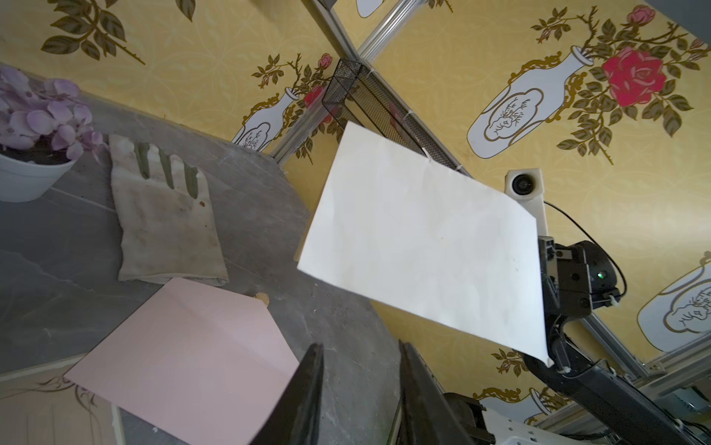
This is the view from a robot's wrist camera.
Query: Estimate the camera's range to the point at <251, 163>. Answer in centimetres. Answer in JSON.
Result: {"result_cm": 68}
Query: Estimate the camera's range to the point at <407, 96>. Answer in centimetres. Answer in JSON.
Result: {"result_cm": 75}
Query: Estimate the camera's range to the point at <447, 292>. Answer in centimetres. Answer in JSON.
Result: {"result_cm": 16}
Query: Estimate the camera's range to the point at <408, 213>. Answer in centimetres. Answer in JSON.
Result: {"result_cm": 16}
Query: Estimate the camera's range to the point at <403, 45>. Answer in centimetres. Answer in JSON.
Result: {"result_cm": 76}
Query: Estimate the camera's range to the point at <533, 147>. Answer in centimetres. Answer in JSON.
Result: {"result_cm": 64}
